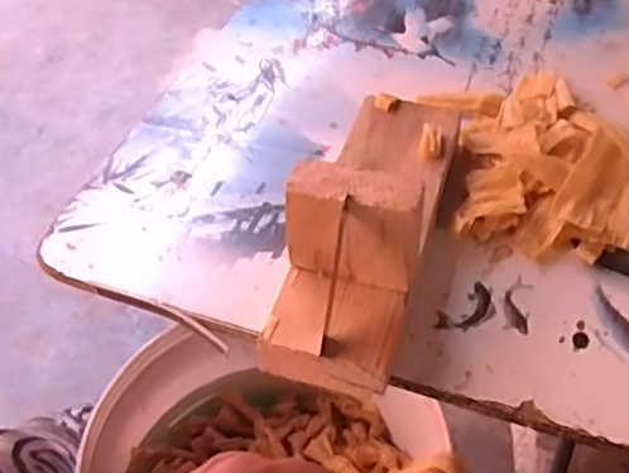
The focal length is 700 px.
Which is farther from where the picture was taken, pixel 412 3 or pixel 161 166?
pixel 412 3

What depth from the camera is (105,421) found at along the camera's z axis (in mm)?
612

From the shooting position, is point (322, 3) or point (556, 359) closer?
point (556, 359)

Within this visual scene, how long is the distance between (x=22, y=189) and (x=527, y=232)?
1089 mm

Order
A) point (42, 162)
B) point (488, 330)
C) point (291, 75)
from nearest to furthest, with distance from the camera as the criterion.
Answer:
point (488, 330), point (291, 75), point (42, 162)

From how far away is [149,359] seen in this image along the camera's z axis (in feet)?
2.108

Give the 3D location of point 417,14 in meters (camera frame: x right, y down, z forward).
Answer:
(0.113, -0.243, 0.776)

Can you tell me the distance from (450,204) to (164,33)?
1.366 metres

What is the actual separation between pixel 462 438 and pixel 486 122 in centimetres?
51.7

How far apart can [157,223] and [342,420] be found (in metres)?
0.317

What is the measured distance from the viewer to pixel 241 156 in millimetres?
624

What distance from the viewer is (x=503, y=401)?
445 mm

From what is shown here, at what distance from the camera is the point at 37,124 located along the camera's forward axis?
4.879 feet

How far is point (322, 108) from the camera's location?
67.1 cm

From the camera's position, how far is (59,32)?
69.46 inches

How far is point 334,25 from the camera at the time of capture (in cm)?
77.0

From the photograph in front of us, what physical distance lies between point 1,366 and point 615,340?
36.19 inches

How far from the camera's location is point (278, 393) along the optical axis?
770mm

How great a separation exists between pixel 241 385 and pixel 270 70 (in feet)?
1.078

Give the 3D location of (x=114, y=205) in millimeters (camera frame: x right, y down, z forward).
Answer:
(-167, -26, 585)

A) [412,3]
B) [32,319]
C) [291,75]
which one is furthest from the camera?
[32,319]

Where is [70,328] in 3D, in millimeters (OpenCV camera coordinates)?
(-389, 146, 1112)

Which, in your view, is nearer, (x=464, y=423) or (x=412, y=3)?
(x=412, y=3)
